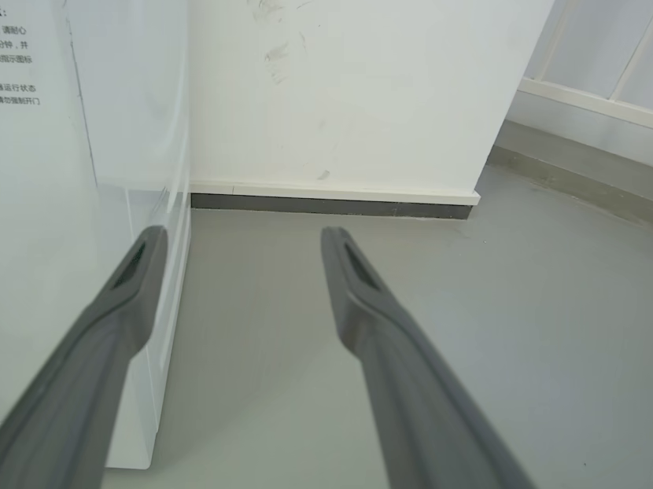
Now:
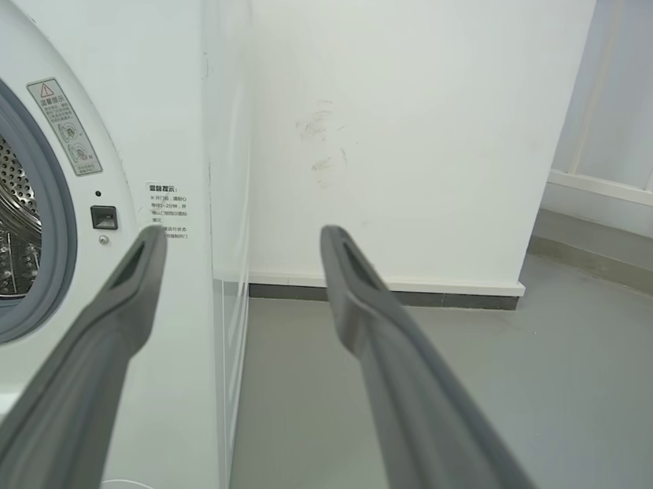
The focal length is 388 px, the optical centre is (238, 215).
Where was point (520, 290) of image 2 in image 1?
[475, 199]
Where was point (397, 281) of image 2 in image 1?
[350, 189]
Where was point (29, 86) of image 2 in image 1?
out of view
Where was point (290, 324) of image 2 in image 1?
[236, 236]
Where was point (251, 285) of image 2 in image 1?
[192, 195]
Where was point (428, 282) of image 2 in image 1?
[383, 191]
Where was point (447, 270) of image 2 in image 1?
[404, 178]
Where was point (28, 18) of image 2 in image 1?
out of view
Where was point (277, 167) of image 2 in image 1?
[222, 54]
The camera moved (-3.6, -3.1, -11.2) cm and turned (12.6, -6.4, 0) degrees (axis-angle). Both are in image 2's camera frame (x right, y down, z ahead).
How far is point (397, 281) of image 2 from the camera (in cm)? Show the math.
Same point in image 1: (350, 189)
Lens distortion: small
Without the rotation = (350, 189) rotated by (-12.6, 6.4, 0) degrees = (400, 276)
Parallax in y = 276 - 281 = -5 px, too small to triangulate
Depth ~ 99.8 cm
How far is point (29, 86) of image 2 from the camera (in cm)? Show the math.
Same point in image 1: out of view, so can't triangulate
Depth ~ 31.5 cm
